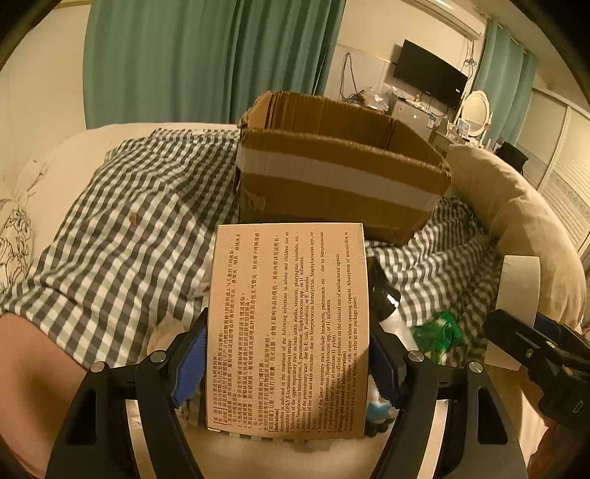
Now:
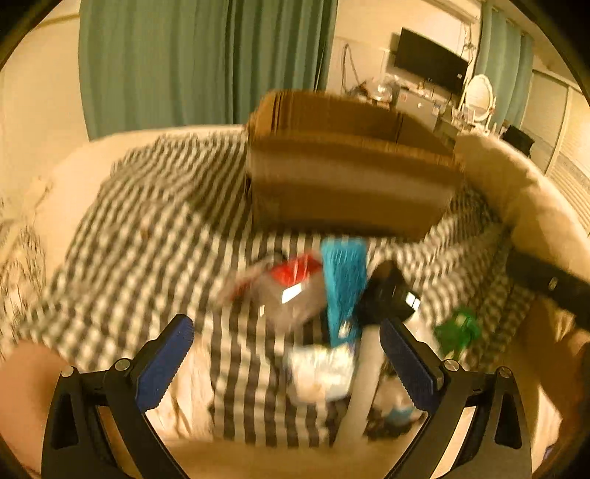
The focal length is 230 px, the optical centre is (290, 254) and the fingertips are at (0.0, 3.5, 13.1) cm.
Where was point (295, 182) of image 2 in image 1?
[283, 178]
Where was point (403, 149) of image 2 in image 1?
[392, 152]
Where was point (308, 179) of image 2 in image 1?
[296, 177]
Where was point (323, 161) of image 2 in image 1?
[312, 161]
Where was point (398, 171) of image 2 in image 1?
[386, 175]
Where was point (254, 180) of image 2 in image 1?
[243, 174]
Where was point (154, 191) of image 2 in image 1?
[145, 180]
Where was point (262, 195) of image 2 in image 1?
[250, 189]
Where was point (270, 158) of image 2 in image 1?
[260, 154]
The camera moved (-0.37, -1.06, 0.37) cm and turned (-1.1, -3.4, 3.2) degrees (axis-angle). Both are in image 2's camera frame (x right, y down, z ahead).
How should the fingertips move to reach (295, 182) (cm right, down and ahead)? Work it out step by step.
In image 1: (283, 178)
Lens distortion: small
Corrected for the turn = (283, 178) rotated by (1.1, 3.4, -3.2) degrees = (292, 173)
Parallax in y = 173 - 182 = -9 px, too small to triangulate
Estimated depth: about 23.5 cm
Right of the camera: about 0.6 cm
Down from the camera: about -7.7 cm
From the fingertips = (right, down, depth) - fingertips = (0.6, -7.7, 23.5) - (0.0, 3.5, 13.1) = (0.6, -11.2, 10.4) cm
Would closing now pinch that exact spot? no
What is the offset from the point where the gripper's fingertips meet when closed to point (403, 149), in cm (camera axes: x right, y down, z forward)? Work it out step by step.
In image 1: (392, 152)
Lens distortion: too large to triangulate
Estimated depth: about 20.8 cm
Right of the camera: about 12.4 cm
Down from the camera: about -11.5 cm
From the fingertips = (right, down, depth) - fingertips = (12.4, -11.5, 20.8) - (0.0, 3.5, 13.1) = (12.4, -15.0, 7.7) cm
Would closing now pinch that exact spot? no
